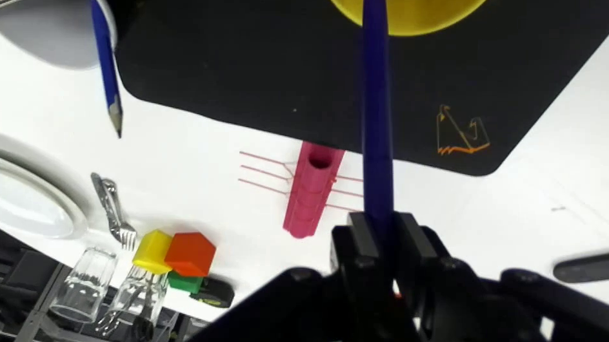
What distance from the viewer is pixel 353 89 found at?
1.305ft

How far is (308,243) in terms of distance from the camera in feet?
2.10

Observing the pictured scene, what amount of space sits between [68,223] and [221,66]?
42.8cm

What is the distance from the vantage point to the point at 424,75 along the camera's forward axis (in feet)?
1.22

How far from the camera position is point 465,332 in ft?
0.34

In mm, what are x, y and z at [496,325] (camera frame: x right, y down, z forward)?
(39, 32, 94)

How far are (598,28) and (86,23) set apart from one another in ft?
1.08

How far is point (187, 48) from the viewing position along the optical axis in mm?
400

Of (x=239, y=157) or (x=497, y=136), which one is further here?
(x=239, y=157)

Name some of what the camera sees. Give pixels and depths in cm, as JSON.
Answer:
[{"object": "dark blue pen", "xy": [376, 105], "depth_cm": 17.8}, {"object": "blue pencil", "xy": [107, 63], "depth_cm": 25.3}]

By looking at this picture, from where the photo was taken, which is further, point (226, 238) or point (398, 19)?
point (226, 238)

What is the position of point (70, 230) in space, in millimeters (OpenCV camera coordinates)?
(-355, 91, 705)

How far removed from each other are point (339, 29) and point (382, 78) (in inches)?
7.28

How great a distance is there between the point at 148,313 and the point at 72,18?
0.59m

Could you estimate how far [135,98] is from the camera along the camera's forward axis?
0.47 metres

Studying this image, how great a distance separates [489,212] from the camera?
1.650 ft

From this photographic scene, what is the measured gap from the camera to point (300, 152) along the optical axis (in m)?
0.47

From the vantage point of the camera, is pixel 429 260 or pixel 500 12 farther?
pixel 500 12
